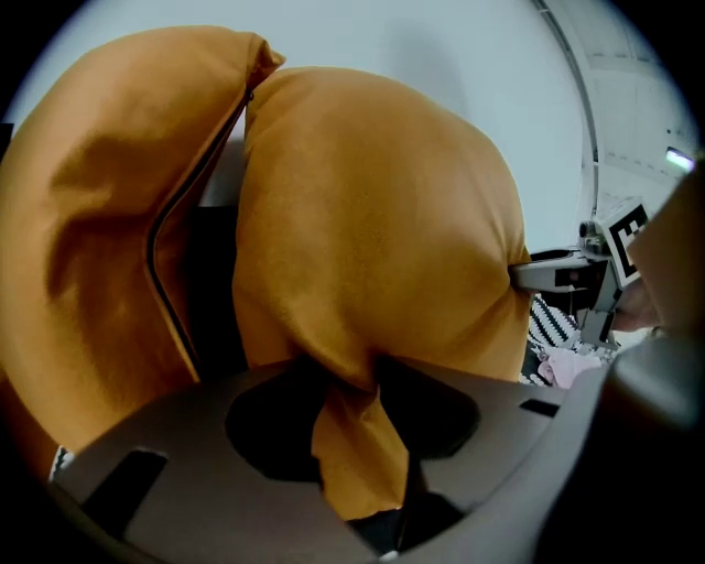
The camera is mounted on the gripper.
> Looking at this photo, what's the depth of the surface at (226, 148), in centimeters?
It's roughly 16.6 centimeters from the lens.
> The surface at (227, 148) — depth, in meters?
About 0.167 meters.
